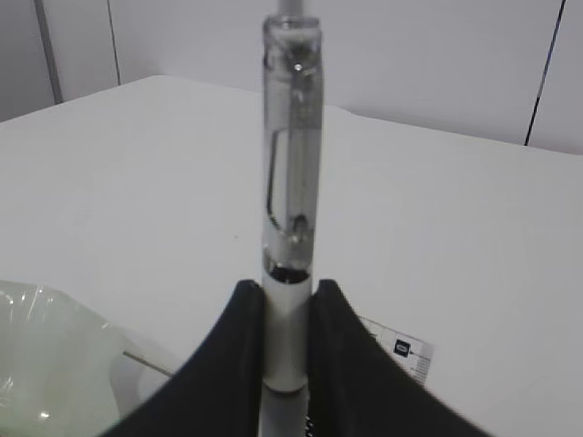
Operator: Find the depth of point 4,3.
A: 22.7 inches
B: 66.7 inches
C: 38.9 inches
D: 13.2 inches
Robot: C
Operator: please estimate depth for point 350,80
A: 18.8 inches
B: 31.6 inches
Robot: B
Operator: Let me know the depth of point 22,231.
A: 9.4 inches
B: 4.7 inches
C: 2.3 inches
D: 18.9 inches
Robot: D
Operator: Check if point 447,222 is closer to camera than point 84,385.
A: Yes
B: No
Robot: B
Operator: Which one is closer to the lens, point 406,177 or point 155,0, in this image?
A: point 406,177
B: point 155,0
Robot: A
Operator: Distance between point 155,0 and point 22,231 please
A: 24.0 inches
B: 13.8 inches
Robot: A
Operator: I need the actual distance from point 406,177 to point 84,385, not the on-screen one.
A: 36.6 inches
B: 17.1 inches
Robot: B
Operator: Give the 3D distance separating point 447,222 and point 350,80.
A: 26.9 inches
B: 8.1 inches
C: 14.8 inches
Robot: C
